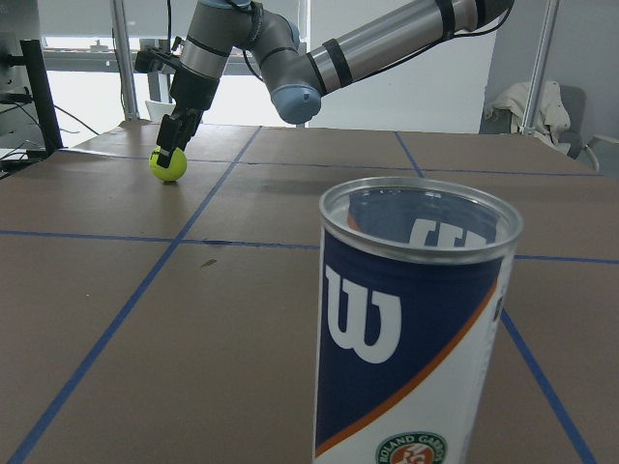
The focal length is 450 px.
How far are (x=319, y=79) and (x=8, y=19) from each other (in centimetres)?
81.5

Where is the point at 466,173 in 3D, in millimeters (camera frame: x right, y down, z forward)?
(337, -130, 965)

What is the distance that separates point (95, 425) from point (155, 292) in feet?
0.612

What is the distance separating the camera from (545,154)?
1146mm

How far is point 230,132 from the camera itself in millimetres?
1245

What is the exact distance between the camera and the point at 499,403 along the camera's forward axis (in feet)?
1.211

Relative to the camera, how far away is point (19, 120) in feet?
3.587

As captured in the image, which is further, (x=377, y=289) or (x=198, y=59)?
(x=198, y=59)

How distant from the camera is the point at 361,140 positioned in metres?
1.215

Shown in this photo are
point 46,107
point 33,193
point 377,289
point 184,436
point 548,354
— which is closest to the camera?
point 377,289

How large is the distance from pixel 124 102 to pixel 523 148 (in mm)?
1121

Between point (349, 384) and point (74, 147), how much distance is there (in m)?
1.073

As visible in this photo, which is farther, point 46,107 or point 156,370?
point 46,107

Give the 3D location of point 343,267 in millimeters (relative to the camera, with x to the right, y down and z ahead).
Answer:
(12, 12, 158)

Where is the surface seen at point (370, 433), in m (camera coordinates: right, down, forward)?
(0.024, 0.078, 0.176)

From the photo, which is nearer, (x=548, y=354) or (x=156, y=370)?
(x=156, y=370)

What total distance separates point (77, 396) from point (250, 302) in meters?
0.189

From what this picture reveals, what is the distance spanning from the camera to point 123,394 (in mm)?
364

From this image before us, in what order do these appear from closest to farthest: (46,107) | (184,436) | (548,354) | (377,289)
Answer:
(377,289)
(184,436)
(548,354)
(46,107)

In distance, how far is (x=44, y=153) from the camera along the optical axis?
1.185m

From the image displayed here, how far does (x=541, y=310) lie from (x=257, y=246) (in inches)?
13.97

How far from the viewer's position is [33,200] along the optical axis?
74.2 centimetres

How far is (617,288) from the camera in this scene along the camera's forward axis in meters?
0.546
